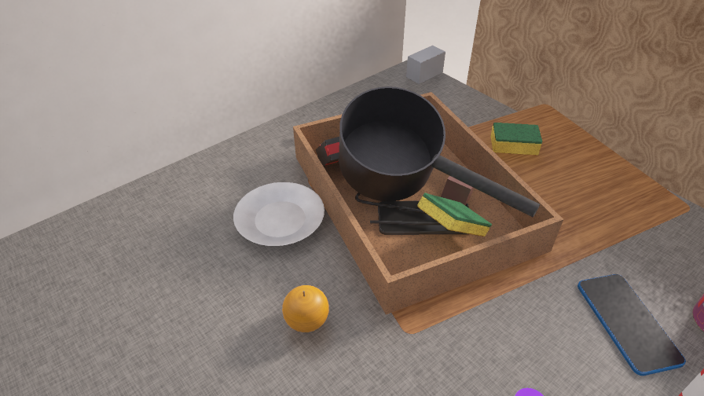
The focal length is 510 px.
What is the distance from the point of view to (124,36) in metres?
0.866

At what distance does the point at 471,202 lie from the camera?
3.001 ft

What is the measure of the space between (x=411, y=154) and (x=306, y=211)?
21.1 cm

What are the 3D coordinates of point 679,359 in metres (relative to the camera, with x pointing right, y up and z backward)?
(0.438, -0.216, -0.685)

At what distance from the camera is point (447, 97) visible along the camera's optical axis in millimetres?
1173

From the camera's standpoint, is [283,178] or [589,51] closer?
[283,178]

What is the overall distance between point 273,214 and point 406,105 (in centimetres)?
29.9

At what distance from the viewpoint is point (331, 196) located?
84.2 cm

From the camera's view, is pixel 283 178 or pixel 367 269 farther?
pixel 283 178

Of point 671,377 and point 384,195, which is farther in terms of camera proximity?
point 384,195

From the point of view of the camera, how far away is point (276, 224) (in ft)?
2.874

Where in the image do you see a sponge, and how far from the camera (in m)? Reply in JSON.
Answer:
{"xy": [453, 215], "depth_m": 0.741}

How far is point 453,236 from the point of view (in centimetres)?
85.4

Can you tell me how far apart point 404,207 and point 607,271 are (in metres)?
0.336

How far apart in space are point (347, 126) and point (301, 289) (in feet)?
1.016

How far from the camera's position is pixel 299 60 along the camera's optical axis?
1141 millimetres

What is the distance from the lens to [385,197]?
0.850 m

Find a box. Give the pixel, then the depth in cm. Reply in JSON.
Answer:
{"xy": [425, 64], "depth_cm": 119.1}

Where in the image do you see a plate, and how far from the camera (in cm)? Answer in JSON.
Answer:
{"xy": [278, 214], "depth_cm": 89.4}

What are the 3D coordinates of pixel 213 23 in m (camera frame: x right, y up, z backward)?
(-0.260, 0.326, -0.959)
